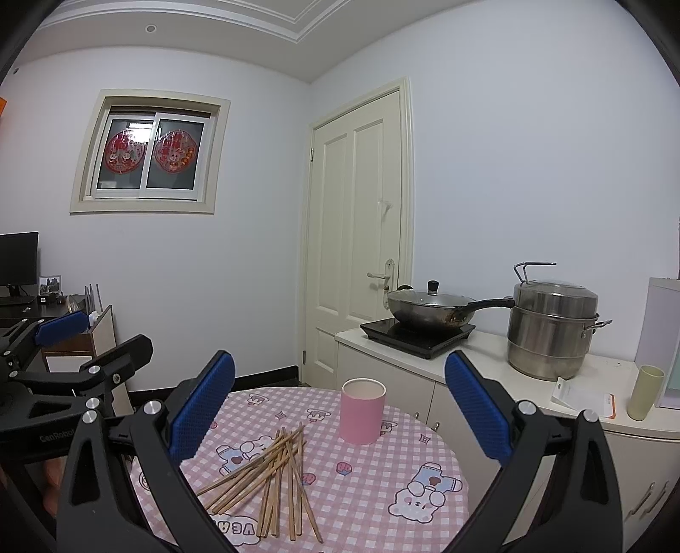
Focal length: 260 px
> Identify the one closer to the camera: the surface at [279, 354] or the surface at [182, 334]. Tell me briefly.
Pretty sure it's the surface at [182, 334].
> How distant is the surface at [250, 304] from the surface at [269, 173]? In metres, please. Tell me briefly.
The distance is about 0.96 metres.
> Estimate how far from the lens the surface at [300, 213] is. In metres, please. Tell me briefly.
It's roughly 1.97 metres from the lens.
> Along the viewing direction, how far away is the surface at [385, 218]? In metres, please. Tell me briefly.
1.34 metres, roughly.
> So how far away from us is the surface at [269, 173] in this picture? In metres, please. Tell me briefly.
It's 1.77 metres away.
> How far away does the surface at [417, 441] sit from the point where this was shot? In metres, please. Tell me briefly.
About 0.42 metres.
> What depth does the camera see the surface at [250, 304] at? In metres, please. Tell me briefly.
I'd estimate 1.79 metres.
